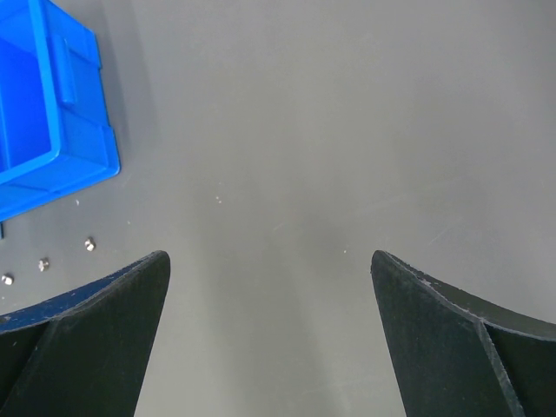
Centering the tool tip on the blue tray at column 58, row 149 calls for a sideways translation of 190 mm to the left.
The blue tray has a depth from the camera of 298 mm.
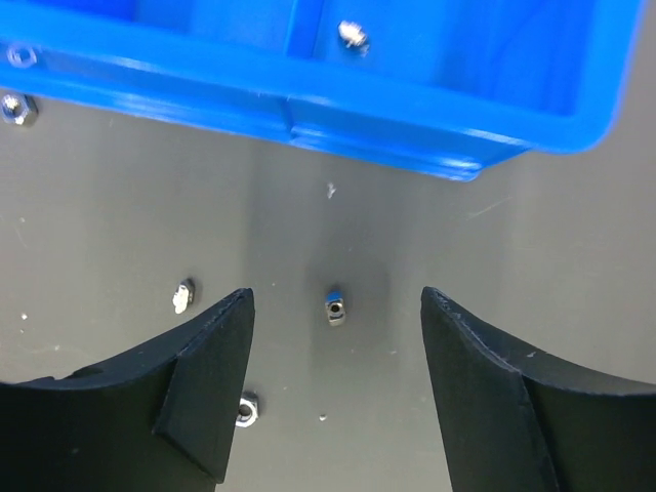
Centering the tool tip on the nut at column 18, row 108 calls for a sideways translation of 147 mm to the left.
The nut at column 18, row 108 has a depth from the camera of 183 mm.
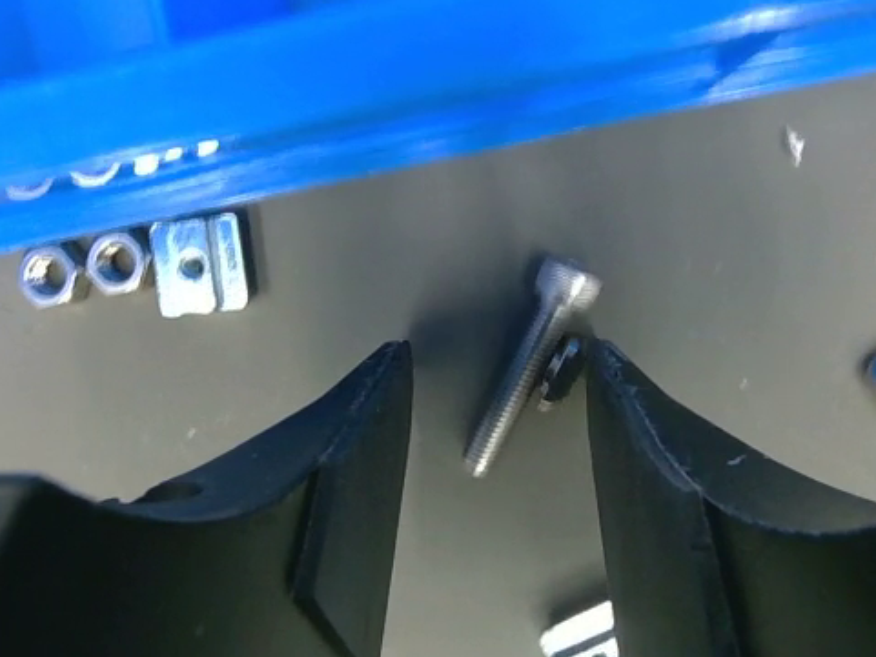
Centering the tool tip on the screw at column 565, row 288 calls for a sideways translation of 14 mm to the right.
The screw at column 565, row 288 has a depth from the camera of 147 mm.
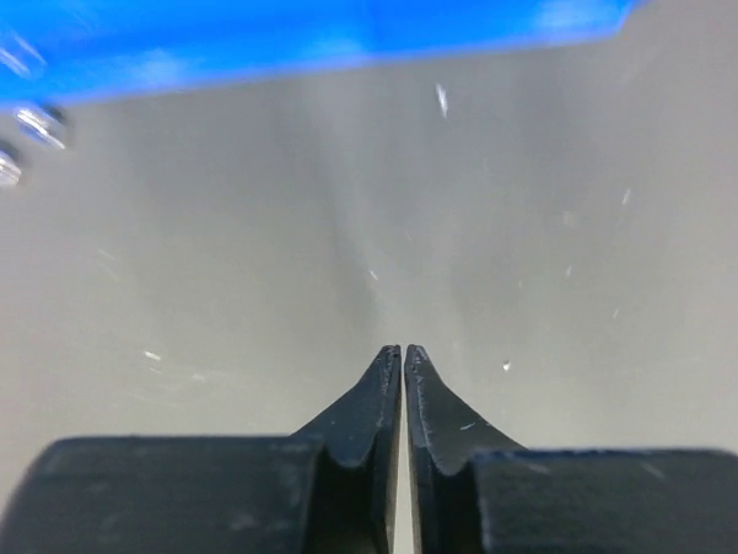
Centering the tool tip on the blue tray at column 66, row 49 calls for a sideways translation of 120 mm to the left.
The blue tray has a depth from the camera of 168 mm.
